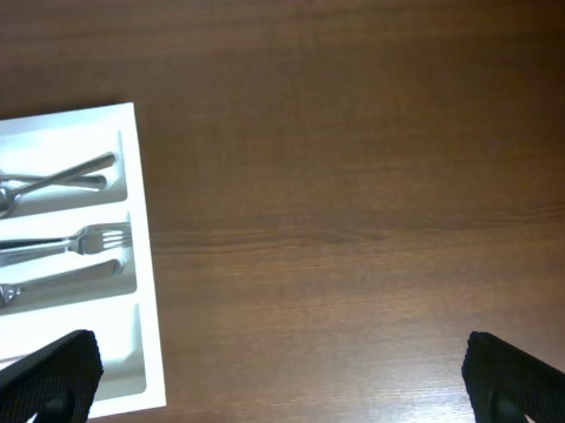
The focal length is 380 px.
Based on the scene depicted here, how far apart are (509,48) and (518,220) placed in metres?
0.25

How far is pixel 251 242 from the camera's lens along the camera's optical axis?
18.50 inches

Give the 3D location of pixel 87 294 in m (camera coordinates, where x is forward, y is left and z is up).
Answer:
(0.426, 0.219, -0.093)

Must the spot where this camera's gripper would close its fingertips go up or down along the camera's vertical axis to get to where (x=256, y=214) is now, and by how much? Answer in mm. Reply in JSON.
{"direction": "up", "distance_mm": 31}

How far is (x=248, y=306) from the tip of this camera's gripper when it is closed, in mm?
371

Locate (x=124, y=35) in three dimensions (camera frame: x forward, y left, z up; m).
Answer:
(0.510, 0.214, 0.238)

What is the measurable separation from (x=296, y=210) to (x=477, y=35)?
368mm

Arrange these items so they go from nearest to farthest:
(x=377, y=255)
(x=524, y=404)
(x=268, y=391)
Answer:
(x=524, y=404)
(x=268, y=391)
(x=377, y=255)

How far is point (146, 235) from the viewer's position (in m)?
0.42

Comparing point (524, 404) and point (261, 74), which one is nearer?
point (524, 404)

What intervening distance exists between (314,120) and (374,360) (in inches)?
12.15

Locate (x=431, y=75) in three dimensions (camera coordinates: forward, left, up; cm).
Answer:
(52.8, -20.6, 18.8)

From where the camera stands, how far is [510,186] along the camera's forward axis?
1.656ft

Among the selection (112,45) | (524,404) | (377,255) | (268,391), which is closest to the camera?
(524,404)

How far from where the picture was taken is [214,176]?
482 millimetres

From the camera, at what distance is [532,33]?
55.1cm

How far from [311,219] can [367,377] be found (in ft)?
0.66

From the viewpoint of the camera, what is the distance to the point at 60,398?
8.0cm

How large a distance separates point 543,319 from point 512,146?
8.92 inches

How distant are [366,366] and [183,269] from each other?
24.7 cm

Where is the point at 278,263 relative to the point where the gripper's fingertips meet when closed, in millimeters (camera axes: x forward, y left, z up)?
(372, 4, -29)

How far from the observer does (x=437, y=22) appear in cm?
54.4

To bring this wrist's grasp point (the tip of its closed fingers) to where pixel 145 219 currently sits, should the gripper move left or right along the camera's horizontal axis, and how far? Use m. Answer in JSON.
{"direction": "left", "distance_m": 0.151}

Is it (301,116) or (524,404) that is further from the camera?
(301,116)

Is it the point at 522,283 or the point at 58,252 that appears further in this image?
the point at 522,283

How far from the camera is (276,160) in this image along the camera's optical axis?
49.1cm

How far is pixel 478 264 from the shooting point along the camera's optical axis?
0.48 metres
